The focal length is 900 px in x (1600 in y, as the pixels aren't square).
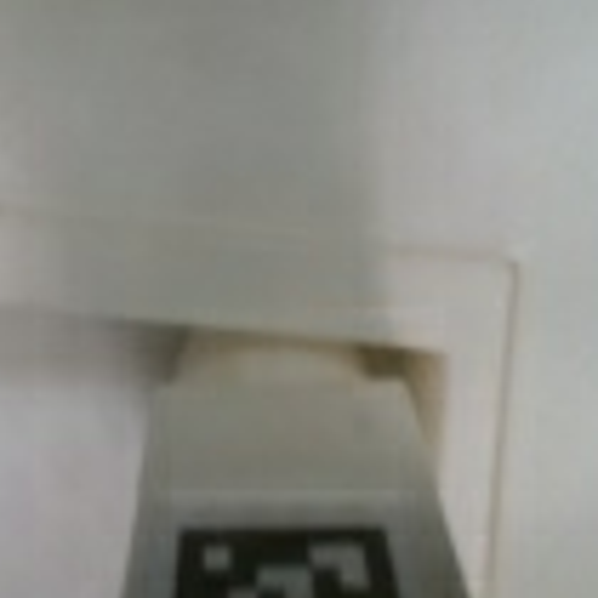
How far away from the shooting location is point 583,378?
0.111 meters

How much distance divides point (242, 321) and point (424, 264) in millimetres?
22

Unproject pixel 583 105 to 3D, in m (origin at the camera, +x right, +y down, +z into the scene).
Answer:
(0.032, -0.012, 0.107)

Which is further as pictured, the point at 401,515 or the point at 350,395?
the point at 350,395

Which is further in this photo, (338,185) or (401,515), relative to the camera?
(338,185)

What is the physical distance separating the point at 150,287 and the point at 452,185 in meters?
0.036

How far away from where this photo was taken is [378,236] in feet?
0.351

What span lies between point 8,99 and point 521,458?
0.066 meters

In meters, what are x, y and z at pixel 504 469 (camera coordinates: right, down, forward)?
(0.025, 0.012, 0.113)

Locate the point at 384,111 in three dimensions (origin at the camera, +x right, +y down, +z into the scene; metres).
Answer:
(0.010, -0.012, 0.105)

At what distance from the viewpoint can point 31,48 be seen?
0.330ft

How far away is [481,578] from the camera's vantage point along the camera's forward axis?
115 millimetres

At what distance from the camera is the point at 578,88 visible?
0.106 metres

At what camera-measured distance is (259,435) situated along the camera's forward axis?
0.316 ft

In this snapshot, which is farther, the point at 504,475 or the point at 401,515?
the point at 504,475

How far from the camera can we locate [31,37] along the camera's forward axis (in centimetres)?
10.1

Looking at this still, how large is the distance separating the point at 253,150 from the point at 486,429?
34 mm

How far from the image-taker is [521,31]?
0.105 meters

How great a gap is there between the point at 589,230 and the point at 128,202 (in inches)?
2.13

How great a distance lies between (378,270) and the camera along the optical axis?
0.108 m

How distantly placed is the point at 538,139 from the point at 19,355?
0.076m
